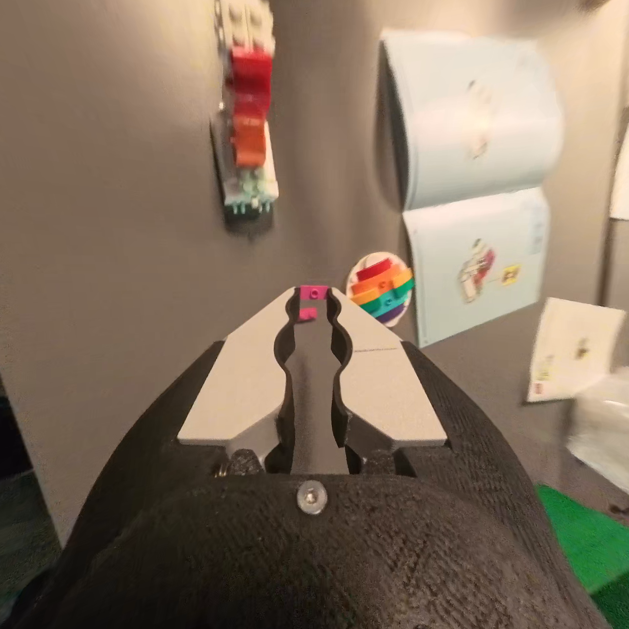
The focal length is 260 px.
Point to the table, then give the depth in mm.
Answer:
(102, 238), 150 mm

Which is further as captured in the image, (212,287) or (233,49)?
(212,287)

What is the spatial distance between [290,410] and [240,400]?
12.2 centimetres

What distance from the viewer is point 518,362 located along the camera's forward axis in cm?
30.6

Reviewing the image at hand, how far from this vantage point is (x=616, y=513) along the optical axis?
473mm

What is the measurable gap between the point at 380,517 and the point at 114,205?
0.622ft

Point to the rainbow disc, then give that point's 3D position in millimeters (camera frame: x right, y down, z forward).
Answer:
(380, 288), at (53, -21, 211)

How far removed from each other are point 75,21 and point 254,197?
4.62 inches

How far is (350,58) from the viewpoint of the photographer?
0.606ft

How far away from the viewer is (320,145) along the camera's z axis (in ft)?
0.613

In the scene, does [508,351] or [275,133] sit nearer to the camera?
[275,133]

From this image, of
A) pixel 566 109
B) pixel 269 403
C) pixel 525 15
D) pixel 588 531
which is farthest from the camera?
pixel 588 531

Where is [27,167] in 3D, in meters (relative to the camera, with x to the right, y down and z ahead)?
(-0.146, -0.075, 0.135)

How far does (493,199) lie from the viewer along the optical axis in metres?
0.251

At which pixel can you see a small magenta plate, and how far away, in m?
(314, 292), 0.148 m

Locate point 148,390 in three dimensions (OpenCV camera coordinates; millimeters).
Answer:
(-107, 49, 171)

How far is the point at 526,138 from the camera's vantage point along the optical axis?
23.2 cm

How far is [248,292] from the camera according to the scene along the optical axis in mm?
184

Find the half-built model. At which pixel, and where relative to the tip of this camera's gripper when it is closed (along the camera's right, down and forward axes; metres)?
(248, 112), offset (-0.032, -0.085, -0.024)

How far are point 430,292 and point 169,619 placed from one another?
246 millimetres

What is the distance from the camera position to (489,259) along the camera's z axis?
255 mm

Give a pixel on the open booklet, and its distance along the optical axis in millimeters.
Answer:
[476, 265], 251 millimeters
